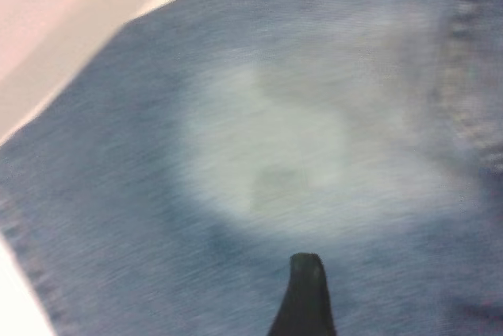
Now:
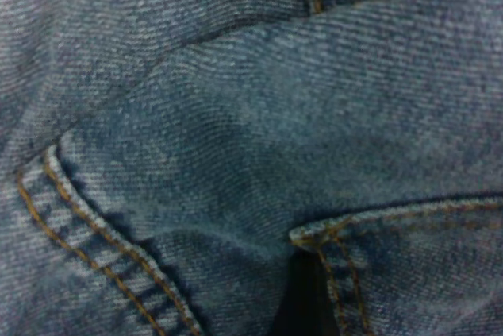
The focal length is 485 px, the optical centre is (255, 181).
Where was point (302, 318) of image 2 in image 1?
on the gripper
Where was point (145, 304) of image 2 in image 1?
out of view
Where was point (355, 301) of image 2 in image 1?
out of view
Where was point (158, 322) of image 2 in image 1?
out of view
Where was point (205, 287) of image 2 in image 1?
out of view
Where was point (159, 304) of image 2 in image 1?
out of view
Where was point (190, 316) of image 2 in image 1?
out of view
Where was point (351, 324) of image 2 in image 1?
out of view
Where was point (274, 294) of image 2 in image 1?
out of view
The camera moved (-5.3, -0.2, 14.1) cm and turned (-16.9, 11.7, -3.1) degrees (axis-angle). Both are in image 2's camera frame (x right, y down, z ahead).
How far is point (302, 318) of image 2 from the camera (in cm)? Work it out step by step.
Same point in image 1: it moves with the camera, so can't triangulate
Estimated depth ≈ 9.5 cm
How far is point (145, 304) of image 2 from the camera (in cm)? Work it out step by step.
Same point in image 1: out of view, so can't triangulate
Estimated depth ≈ 11.9 cm
